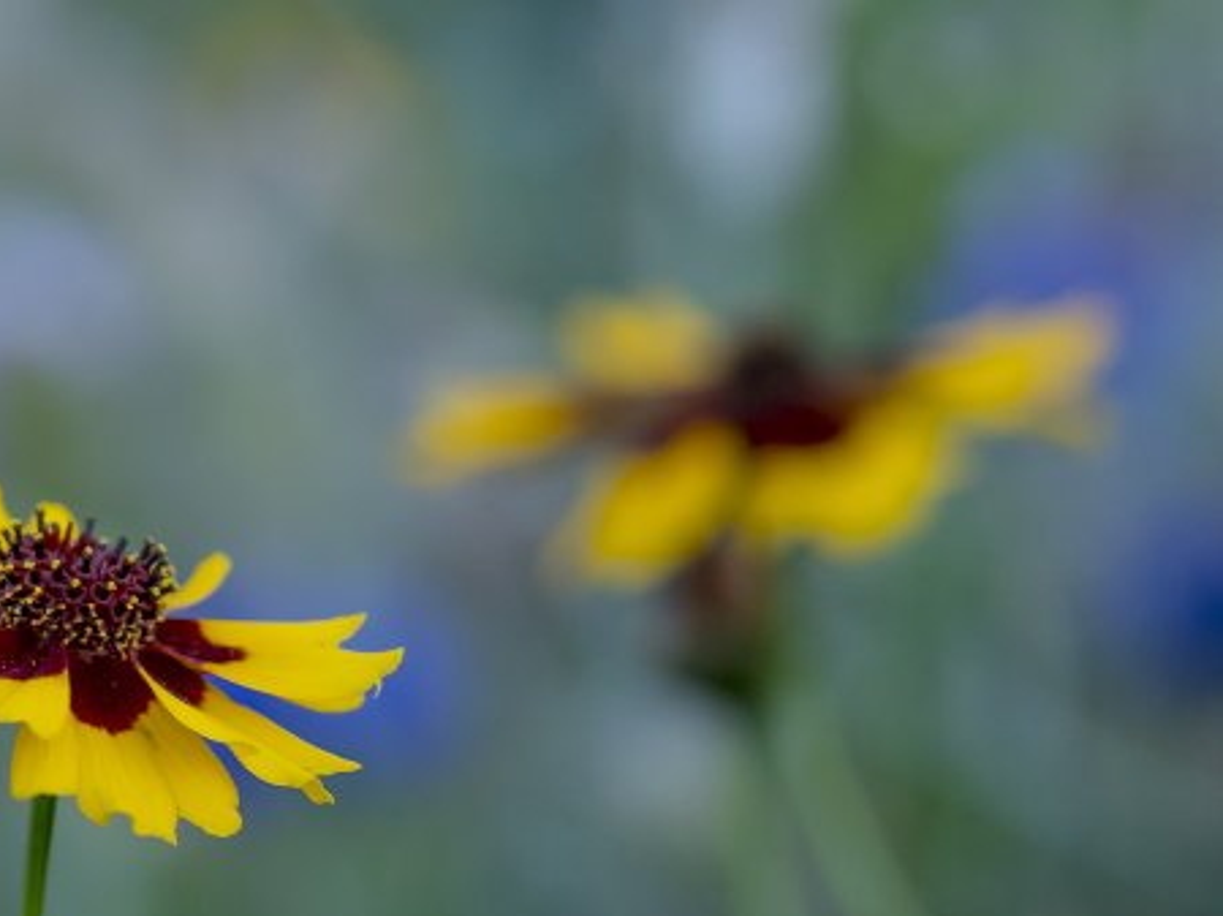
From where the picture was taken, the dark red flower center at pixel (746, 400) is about 202 mm away.
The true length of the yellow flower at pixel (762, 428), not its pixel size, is 42 mm.
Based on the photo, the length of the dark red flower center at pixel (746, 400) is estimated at 18 mm.
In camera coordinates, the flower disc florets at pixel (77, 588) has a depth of 154 mm.
